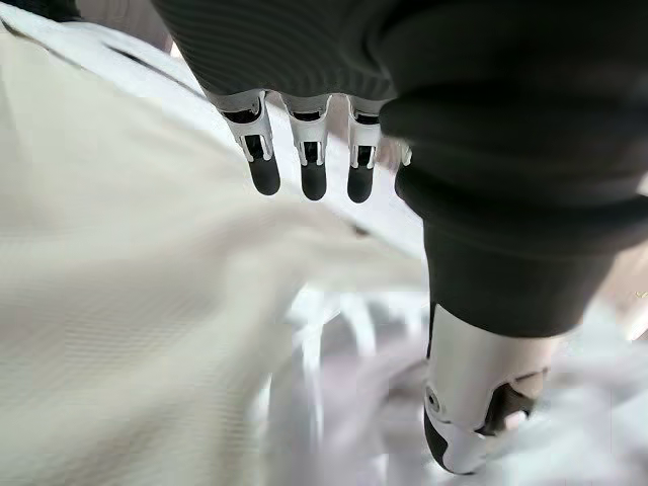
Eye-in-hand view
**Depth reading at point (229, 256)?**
Approx. 0.191 meters.

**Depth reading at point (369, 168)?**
Approx. 0.153 meters.

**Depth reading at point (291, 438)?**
Approx. 0.113 meters.

